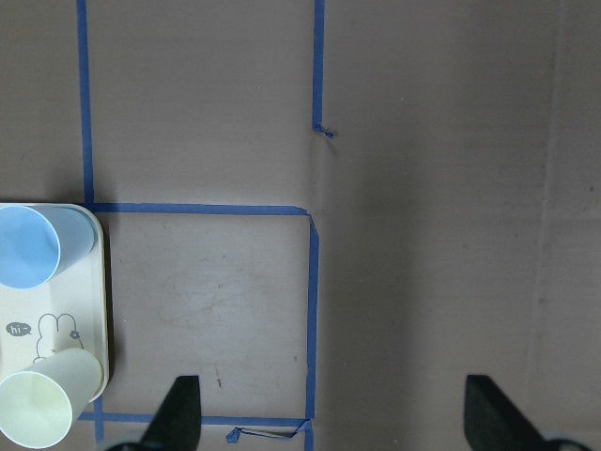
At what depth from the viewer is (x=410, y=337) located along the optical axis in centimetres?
47.6

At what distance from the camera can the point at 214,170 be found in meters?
0.457

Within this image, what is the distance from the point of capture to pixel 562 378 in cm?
47.9

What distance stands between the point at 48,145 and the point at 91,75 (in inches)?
3.42

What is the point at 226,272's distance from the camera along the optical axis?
0.472 metres

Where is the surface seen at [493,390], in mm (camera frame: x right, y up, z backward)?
(58, -49, -132)

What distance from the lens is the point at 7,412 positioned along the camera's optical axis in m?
0.423

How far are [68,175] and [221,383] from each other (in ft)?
0.922

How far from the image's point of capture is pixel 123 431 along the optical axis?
500 millimetres

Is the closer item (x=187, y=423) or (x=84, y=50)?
(x=187, y=423)

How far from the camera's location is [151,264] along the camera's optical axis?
1.553ft

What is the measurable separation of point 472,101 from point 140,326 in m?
0.427

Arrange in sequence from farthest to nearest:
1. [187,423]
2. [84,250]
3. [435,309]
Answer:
[435,309] > [84,250] > [187,423]

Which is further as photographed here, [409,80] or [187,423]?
[409,80]

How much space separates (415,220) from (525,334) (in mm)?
175

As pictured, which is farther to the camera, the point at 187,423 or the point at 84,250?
the point at 84,250

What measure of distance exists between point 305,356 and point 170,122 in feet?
0.950

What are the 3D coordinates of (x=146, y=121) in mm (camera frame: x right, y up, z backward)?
(-163, 110, -452)

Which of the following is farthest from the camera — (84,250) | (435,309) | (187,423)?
(435,309)

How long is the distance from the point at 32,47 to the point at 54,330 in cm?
30.2

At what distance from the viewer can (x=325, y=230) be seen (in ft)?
1.519

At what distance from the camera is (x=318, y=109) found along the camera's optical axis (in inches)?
17.55

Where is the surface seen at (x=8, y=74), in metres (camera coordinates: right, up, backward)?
(-0.304, 0.158, -0.449)
